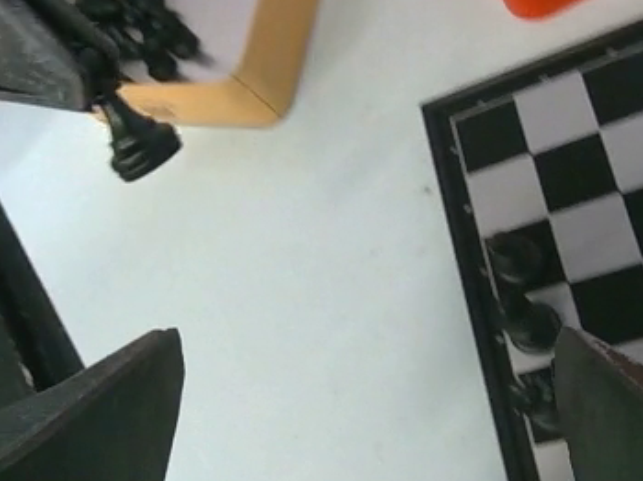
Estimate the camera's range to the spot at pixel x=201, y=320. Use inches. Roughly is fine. Approximately 18 inches.
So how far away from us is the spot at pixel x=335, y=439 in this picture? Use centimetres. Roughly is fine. About 39 centimetres from the camera.
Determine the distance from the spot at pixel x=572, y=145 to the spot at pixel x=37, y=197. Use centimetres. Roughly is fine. Looks like 40 centimetres.
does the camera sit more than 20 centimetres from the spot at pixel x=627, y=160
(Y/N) Y
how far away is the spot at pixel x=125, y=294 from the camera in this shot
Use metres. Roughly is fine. The depth is 0.50 metres.
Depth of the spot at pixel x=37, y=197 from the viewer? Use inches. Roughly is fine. 22 inches from the camera.
